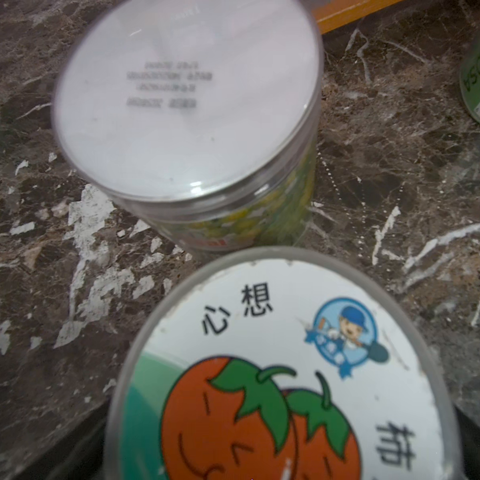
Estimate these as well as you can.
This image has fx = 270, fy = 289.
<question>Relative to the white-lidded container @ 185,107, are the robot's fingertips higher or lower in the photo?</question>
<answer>lower</answer>
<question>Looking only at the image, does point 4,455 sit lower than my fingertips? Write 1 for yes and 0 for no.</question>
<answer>1</answer>
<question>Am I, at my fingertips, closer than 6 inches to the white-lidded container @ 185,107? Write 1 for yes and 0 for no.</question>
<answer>1</answer>
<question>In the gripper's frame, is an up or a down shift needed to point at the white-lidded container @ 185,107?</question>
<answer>up</answer>
